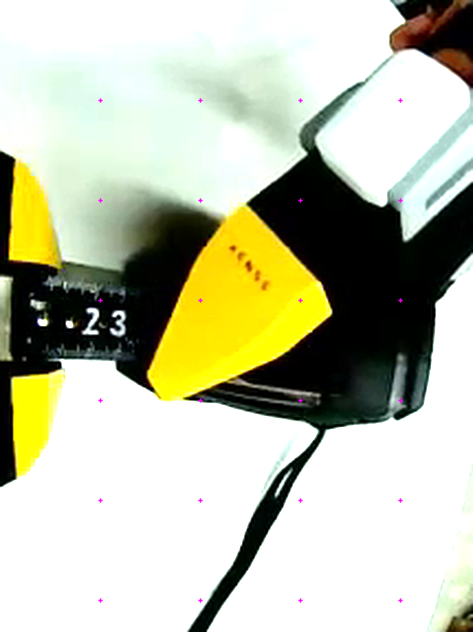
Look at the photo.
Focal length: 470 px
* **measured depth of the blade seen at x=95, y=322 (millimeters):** 132
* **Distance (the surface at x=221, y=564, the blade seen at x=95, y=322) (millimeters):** 142
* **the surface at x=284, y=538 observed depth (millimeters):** 237
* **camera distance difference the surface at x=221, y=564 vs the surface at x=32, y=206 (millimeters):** 115
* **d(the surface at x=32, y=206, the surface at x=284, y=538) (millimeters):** 219
